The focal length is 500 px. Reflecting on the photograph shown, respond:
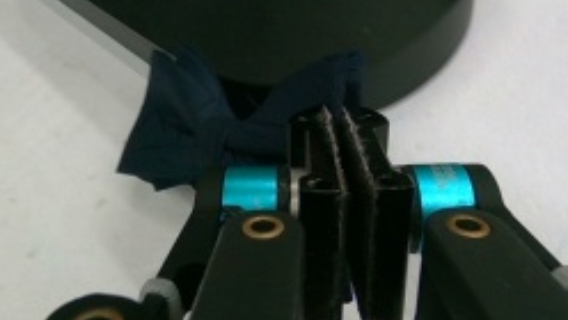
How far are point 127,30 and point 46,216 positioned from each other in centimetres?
9.1

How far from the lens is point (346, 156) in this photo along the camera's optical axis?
92 millimetres

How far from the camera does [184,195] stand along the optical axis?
20.6cm

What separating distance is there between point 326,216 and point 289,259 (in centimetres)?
1.8

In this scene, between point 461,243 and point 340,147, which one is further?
point 340,147

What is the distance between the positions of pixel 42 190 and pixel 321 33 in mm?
147

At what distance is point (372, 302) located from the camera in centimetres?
8.3

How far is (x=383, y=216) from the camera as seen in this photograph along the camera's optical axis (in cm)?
7.8

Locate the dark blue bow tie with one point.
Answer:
(191,124)

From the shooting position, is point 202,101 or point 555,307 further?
point 202,101

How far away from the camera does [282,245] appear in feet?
0.217

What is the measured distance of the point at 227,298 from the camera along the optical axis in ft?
0.186

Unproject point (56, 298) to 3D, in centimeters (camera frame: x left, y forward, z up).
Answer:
(8.7, 19.2, -5.3)

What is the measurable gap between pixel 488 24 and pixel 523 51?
0.021 meters

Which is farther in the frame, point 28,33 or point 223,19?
point 28,33

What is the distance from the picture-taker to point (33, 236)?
209 millimetres

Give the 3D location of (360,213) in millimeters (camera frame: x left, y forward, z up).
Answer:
(-13, 82, -9)

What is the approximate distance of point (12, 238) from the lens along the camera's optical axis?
8.29 inches
